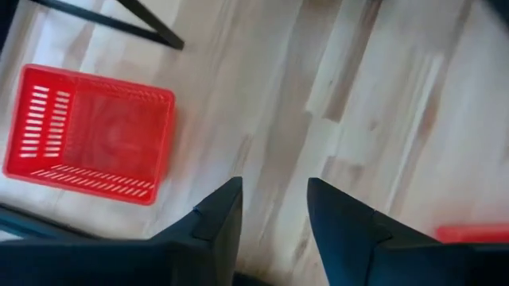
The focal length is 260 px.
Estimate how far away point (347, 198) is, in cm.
8.4
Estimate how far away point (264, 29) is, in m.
0.302
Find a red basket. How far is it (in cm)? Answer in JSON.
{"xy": [94, 121], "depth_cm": 30.3}
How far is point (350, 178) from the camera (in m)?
0.306
